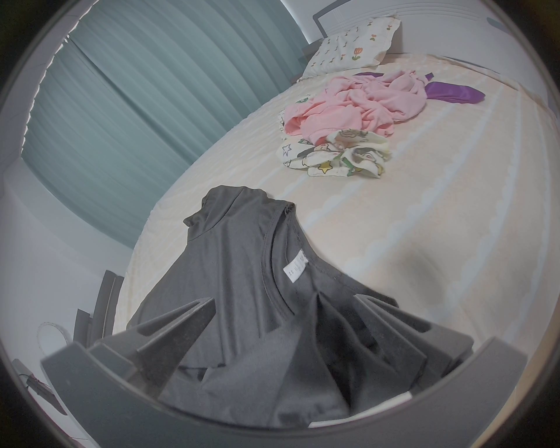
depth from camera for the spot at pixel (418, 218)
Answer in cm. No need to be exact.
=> 12 cm
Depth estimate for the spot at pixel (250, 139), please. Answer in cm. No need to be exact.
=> 51 cm
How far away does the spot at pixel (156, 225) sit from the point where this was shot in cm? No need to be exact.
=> 67 cm
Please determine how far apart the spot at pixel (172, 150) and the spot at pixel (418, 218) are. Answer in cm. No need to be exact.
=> 174 cm
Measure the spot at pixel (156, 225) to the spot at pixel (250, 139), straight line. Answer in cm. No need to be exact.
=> 66 cm
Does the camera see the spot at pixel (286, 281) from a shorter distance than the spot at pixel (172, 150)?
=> Yes
